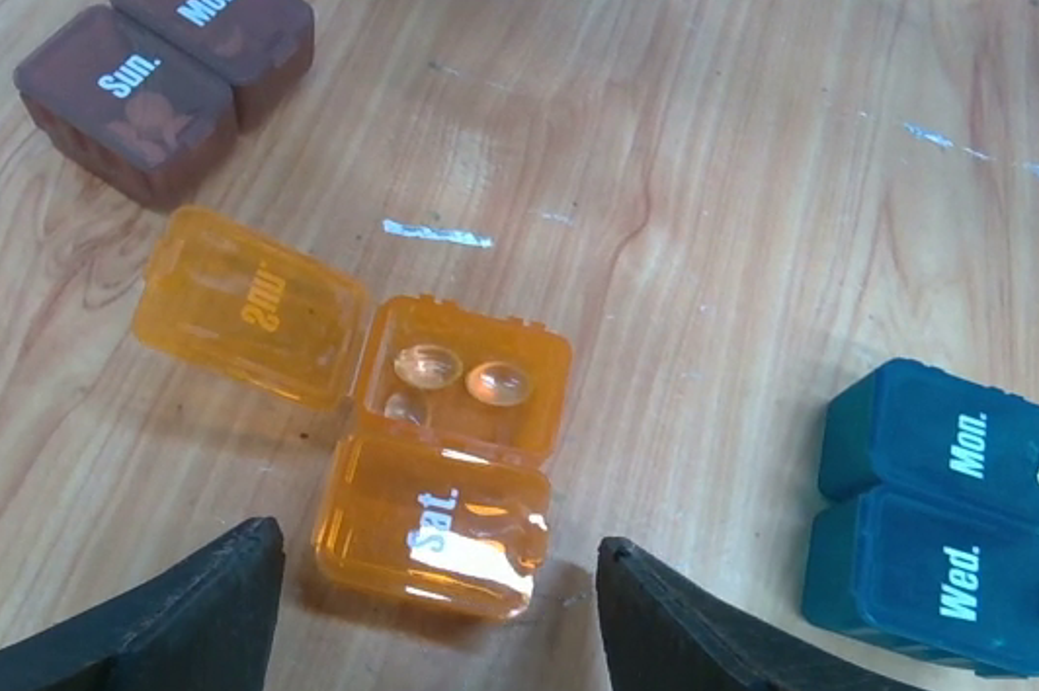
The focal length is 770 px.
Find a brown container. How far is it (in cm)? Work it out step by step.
Pixel: (127, 106)
Edge pixels: (84, 167), (166, 44)
Size in the image = sqrt((166 - 84)^2 + (167 - 44)^2) = 148 px
True size: about 3.2 cm
Distance = focal length * true size / size in the image = 770 * 3.2 / 148 = 16.6 cm
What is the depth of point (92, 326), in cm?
16.3
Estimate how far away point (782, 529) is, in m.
0.167
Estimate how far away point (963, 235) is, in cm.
19.9
